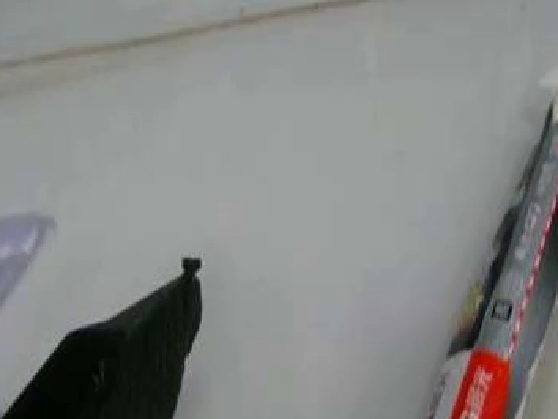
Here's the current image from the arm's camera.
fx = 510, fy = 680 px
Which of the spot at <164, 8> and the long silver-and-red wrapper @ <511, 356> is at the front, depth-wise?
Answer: The long silver-and-red wrapper @ <511, 356>.
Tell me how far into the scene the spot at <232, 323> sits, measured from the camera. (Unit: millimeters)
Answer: 233 millimeters.
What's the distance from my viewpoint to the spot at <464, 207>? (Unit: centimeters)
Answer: 23.9 centimeters.
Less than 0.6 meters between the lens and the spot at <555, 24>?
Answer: Yes.
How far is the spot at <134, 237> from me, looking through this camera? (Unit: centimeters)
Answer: 27.7 centimeters.
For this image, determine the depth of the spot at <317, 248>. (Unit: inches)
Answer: 9.7 inches.
